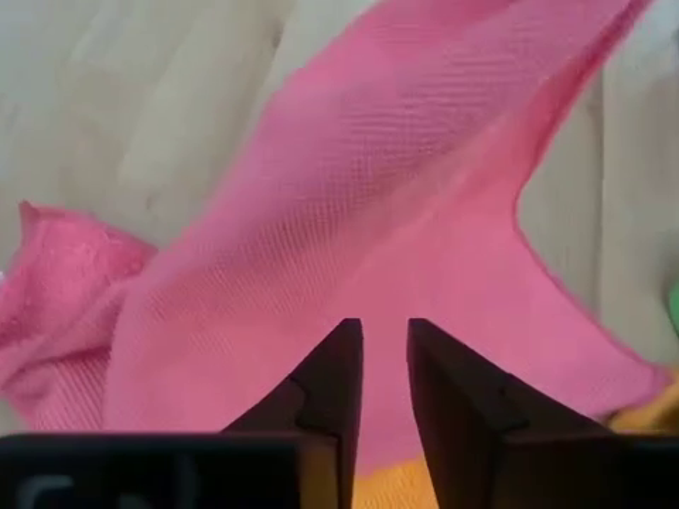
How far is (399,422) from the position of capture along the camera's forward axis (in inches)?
7.11

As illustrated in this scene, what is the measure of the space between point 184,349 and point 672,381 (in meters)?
0.204

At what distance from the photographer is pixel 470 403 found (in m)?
0.070

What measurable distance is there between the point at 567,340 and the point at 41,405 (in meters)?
0.214

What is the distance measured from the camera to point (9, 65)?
0.220 metres

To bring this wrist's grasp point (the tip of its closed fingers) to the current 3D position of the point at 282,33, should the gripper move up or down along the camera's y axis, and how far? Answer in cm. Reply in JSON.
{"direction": "up", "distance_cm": 13.8}

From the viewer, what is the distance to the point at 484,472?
66 mm

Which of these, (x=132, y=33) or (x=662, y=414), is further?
(x=132, y=33)

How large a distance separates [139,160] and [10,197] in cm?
5.4

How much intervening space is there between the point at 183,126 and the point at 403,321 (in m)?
0.138

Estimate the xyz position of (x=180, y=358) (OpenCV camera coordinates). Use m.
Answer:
(-0.052, 0.034, 0.151)

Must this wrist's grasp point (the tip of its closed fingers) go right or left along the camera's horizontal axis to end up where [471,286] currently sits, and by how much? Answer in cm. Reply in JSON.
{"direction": "right", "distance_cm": 4.8}

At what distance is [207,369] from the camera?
15.6cm

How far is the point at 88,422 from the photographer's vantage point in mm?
161

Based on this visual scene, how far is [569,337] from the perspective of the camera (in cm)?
20.7

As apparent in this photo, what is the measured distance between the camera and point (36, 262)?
18.3cm

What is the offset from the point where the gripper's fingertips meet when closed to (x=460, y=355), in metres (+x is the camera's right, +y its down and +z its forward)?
(0.010, -0.001, -0.025)

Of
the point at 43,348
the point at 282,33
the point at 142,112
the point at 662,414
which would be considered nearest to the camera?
the point at 43,348

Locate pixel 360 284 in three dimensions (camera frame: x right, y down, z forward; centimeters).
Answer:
(0.9, 1.3, 18.9)

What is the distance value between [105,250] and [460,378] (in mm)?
165

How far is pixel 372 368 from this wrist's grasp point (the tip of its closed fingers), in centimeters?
8.2

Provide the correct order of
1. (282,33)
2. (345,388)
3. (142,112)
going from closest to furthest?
1. (345,388)
2. (142,112)
3. (282,33)

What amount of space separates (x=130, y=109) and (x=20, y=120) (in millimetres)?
48

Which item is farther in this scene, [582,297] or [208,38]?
[208,38]

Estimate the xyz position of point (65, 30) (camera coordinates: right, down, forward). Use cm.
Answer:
(-13.7, -11.2, 23.1)

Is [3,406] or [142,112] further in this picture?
[142,112]

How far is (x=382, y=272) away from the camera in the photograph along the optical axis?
19.5 cm
